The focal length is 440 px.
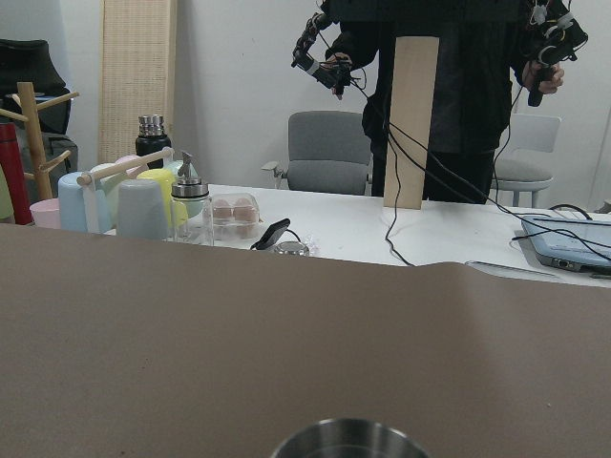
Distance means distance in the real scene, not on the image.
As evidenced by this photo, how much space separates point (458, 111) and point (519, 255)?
54.9 centimetres

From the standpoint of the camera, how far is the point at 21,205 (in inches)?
30.59

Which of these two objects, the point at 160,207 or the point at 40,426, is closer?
the point at 40,426

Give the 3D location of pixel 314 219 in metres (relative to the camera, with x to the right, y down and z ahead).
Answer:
(0.019, -0.026, 1.008)

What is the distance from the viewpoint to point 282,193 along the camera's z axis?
4.013 feet

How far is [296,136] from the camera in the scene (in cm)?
224.9

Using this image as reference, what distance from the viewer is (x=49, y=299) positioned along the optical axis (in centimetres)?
43.3

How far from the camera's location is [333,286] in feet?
1.538

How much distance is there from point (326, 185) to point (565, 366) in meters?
1.927

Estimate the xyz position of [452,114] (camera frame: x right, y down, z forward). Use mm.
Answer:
(408, -326, 1242)

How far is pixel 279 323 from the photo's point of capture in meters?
0.399

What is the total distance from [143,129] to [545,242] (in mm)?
801

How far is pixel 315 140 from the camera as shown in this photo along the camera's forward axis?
2236 millimetres

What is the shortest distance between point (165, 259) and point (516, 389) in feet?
1.274

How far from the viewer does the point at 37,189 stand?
847 mm

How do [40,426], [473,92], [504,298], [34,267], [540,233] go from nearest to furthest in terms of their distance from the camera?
[40,426] → [504,298] → [34,267] → [540,233] → [473,92]

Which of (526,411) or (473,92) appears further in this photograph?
(473,92)

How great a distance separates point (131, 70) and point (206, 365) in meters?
2.338

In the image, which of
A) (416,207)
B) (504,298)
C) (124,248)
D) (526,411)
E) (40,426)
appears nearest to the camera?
(40,426)

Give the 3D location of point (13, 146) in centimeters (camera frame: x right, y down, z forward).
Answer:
(-50.9, -14.8, 77.1)

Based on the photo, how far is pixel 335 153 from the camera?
223.6 cm

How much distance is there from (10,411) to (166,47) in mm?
2286
